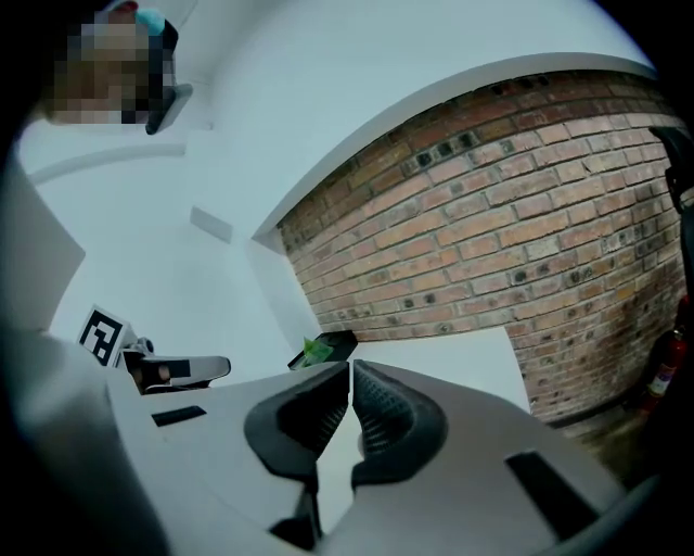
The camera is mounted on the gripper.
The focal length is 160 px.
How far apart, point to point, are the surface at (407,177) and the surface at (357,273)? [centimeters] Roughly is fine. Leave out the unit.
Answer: 39
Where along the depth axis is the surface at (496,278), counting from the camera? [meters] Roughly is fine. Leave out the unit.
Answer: 0.40
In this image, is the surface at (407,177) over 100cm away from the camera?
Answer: no
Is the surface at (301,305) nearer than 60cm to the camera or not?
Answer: no
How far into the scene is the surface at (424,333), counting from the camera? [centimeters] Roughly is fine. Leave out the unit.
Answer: 58
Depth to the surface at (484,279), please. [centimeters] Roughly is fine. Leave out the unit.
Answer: 42
